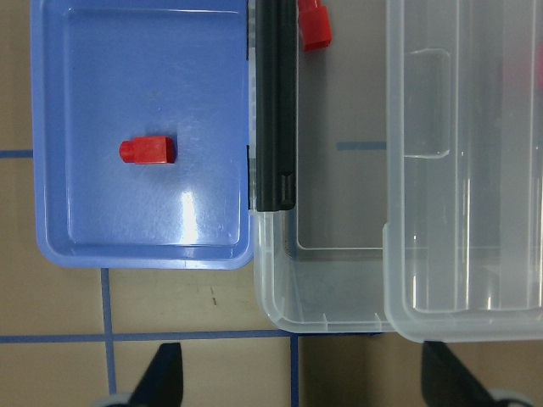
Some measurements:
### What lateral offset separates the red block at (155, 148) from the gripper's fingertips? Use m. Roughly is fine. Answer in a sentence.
The left/right displacement of the red block at (155, 148) relative to the tool tip is 0.15 m to the left.

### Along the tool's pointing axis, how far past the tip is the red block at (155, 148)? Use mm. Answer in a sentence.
For the fingertips to be even with the red block at (155, 148), the arm must advance 310 mm.

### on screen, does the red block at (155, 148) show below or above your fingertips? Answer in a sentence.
The red block at (155, 148) appears above the fingertips in the camera image.

